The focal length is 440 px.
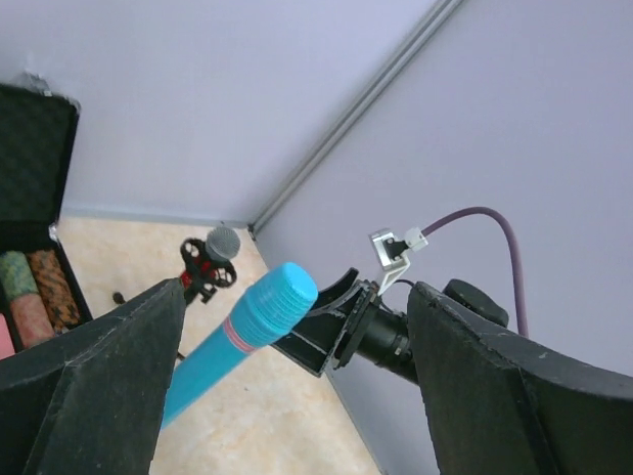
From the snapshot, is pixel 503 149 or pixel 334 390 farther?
pixel 334 390

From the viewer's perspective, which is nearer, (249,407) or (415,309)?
(415,309)

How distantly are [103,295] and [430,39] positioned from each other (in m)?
0.785

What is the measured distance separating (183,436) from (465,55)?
82.8cm

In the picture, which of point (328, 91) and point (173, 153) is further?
point (328, 91)

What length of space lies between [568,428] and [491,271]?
80.6 centimetres

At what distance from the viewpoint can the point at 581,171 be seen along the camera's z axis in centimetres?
73.6

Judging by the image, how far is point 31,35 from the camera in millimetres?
533

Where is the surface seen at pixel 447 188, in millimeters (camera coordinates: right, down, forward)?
(252, -94, 870)

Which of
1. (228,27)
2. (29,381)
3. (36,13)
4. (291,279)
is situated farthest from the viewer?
(228,27)

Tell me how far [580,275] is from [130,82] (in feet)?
2.543

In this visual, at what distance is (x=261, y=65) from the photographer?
770 millimetres

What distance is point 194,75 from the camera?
0.712 meters

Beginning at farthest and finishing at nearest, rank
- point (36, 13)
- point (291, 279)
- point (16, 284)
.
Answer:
point (16, 284), point (36, 13), point (291, 279)

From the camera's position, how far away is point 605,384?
0.068 m

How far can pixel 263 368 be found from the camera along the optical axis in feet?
2.717

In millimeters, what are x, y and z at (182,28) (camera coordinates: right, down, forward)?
(-199, -309, 638)

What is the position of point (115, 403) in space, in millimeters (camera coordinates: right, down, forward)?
(-43, 36, 92)

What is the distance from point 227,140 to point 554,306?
0.662 meters

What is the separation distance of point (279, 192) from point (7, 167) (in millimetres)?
619

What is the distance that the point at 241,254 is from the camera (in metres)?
1.017

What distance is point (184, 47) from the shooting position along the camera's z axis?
665mm

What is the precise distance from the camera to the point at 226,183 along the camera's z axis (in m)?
0.979
